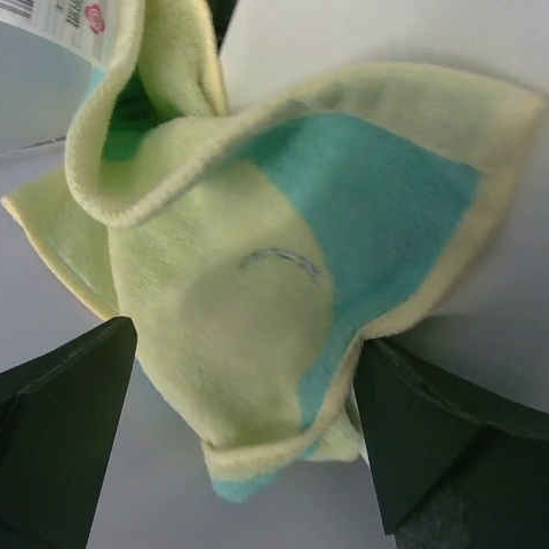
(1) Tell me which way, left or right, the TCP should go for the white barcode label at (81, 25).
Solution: left
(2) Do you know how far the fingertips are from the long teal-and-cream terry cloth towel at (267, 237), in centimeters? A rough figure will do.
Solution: 3 centimeters
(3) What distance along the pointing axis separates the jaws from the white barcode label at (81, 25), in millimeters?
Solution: 82 millimeters
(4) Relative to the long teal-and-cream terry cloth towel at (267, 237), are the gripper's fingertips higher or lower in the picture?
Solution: lower
